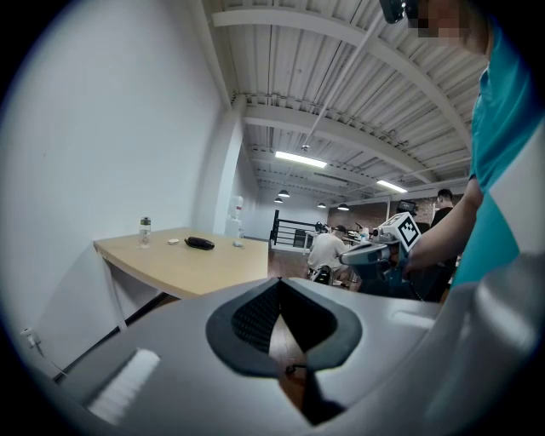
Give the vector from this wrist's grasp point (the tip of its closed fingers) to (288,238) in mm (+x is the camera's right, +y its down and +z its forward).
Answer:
(429, 647, 3992)

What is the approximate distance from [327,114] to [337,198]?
348.3 cm

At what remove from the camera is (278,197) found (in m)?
4.55

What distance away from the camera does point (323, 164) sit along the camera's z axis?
2593 millimetres

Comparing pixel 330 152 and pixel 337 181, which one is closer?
pixel 330 152

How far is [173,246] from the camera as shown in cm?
66.0

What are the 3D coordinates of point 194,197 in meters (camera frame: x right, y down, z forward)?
(-0.972, -0.234, 1.409)

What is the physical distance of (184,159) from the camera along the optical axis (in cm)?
106.5

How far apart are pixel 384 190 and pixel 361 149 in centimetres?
291.9

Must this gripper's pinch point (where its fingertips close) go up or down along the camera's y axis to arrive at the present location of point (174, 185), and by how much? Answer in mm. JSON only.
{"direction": "up", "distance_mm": 345}

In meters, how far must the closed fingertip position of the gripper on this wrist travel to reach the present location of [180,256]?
0.69

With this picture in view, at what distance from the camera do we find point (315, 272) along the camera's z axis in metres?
1.95

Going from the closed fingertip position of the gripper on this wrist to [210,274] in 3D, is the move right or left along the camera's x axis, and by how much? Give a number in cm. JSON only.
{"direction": "left", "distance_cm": 28.4}

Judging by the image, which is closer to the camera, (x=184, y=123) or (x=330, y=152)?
(x=184, y=123)

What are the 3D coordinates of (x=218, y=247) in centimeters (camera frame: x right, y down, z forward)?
(-40.7, 22.5, 87.6)

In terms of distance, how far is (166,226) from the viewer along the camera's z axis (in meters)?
0.98

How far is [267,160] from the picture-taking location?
3652 mm

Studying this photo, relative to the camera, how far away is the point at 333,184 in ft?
14.14

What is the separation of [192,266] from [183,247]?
0.27 metres

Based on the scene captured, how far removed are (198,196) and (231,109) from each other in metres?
1.36

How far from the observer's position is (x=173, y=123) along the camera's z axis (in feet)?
2.51

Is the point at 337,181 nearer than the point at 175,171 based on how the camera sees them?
No

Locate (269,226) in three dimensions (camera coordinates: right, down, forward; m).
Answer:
(-0.188, 0.385, 4.650)

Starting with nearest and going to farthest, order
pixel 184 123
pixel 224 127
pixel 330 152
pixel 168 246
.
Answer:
1. pixel 168 246
2. pixel 184 123
3. pixel 224 127
4. pixel 330 152

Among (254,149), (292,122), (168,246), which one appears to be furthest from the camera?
(254,149)

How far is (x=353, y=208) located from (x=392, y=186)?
2048 millimetres

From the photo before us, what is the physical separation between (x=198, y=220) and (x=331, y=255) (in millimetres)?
1960
